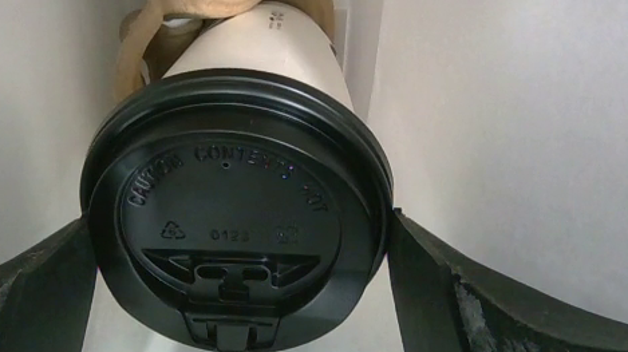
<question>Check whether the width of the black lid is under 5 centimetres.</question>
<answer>No</answer>
